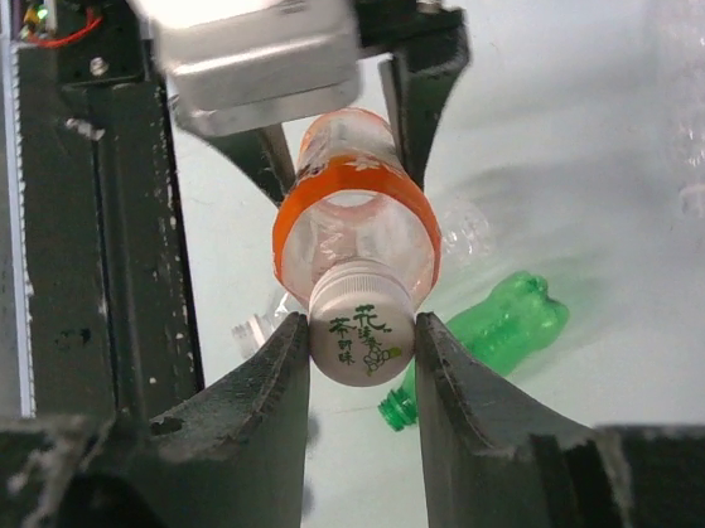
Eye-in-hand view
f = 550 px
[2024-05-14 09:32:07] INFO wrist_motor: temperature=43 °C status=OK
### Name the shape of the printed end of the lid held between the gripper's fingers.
Round

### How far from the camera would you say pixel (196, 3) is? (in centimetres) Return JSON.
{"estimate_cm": 10.9}

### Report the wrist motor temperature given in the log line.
The wrist motor temperature is 43 °C.

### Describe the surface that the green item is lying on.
A smooth, whitish surface

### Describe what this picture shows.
Dark gripper fingers hold the white lid of a clear bottle with orange bands while another dark clamp grips its body, with a green bottle and other clear plastic lying behind.

